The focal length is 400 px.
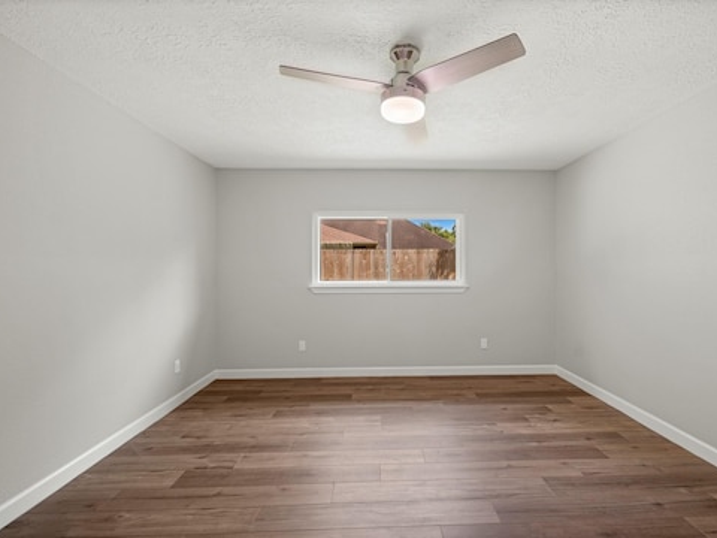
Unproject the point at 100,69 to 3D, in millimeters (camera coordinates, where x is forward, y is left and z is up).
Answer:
(2279, 1389, 1084)

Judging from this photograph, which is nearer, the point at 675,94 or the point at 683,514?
the point at 683,514

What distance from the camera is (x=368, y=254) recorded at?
14.8ft

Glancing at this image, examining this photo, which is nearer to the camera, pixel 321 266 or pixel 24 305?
pixel 24 305

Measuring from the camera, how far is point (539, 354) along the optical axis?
427 centimetres

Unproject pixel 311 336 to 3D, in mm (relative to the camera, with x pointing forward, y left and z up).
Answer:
(4368, 494, -741)

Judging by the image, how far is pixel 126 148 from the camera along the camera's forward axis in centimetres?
288

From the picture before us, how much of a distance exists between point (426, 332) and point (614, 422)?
1.94m

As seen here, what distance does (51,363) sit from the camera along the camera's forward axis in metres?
2.24

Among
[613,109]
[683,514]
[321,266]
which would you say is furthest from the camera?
[321,266]

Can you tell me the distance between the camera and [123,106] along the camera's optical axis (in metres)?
2.78

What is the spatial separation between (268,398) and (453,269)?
2365 millimetres

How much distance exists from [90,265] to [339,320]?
7.81 ft

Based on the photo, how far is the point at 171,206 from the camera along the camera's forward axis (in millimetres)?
3479

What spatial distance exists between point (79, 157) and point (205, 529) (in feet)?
6.99

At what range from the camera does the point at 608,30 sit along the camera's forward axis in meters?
1.74

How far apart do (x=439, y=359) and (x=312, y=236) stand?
194 centimetres

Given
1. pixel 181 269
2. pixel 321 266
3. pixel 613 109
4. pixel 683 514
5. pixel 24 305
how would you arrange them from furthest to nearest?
pixel 321 266, pixel 181 269, pixel 613 109, pixel 24 305, pixel 683 514

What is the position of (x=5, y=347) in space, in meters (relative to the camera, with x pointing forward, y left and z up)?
(1.99, 1.63, -0.37)

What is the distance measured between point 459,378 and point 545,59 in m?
3.14

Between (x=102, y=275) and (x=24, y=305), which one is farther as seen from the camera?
(x=102, y=275)

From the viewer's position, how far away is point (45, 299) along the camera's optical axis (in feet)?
7.26

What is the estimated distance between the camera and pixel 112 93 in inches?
101
